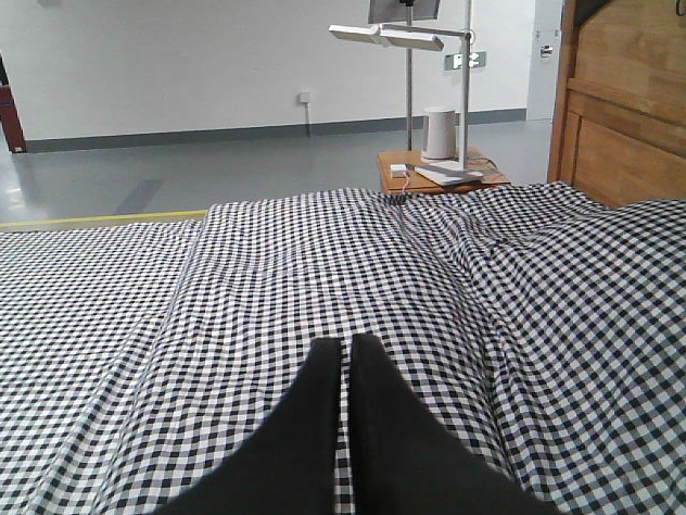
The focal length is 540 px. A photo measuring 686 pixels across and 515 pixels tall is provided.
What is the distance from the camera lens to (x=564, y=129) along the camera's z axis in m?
1.559

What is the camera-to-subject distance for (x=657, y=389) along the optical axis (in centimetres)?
60.7

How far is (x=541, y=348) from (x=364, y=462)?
775 mm

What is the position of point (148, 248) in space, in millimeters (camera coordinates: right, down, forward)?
(-492, -23, 1368)

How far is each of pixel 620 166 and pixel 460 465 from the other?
4.629 ft

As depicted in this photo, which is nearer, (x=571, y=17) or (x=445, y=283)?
(x=445, y=283)

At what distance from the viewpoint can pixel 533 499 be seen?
64 mm

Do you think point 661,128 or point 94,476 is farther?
point 661,128

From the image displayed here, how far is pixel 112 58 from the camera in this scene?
425.7cm

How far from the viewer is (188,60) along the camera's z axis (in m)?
4.301

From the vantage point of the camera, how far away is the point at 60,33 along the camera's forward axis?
415.1 centimetres

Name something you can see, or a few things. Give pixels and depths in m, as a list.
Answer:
- white cylinder (439,133): 1.871 m
- wooden headboard (626,118): 1.254 m

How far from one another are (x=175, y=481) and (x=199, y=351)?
252 millimetres

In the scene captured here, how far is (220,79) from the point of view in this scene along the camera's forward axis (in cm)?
438.2

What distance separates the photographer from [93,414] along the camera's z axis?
799 millimetres

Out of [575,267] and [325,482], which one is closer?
[325,482]

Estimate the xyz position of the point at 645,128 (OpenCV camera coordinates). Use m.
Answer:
(0.667, -0.284, 1.184)

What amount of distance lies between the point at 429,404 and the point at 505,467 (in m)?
0.107
